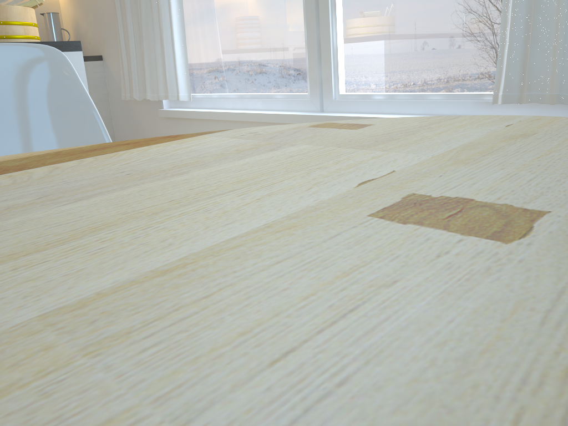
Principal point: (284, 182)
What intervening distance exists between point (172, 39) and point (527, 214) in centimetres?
301

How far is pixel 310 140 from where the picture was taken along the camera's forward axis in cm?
62

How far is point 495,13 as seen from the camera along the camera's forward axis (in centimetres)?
192

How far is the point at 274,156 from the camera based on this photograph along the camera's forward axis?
53 cm

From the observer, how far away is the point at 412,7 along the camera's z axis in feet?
7.04

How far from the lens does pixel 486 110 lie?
2.00 meters

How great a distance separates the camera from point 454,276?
0.22m

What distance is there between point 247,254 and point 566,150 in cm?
36

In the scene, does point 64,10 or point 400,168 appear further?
point 64,10

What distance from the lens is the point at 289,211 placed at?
34 centimetres

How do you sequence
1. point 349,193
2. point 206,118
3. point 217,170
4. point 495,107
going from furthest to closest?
point 206,118
point 495,107
point 217,170
point 349,193

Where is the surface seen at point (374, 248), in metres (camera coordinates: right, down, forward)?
(0.05, 0.04, 0.26)

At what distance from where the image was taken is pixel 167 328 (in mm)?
197

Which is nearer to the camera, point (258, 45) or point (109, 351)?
point (109, 351)

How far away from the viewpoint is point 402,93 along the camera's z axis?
227 cm

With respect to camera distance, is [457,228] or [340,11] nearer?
[457,228]

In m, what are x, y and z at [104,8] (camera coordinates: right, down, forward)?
(-1.34, -1.30, 3.67)

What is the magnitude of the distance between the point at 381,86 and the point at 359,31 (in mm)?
287

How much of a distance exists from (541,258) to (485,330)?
0.26ft

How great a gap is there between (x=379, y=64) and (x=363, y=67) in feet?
0.30

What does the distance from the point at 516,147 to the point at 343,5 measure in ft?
6.76

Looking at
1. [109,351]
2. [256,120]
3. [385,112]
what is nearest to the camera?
[109,351]

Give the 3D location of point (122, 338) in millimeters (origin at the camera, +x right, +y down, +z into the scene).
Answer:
(-63, 61, 192)
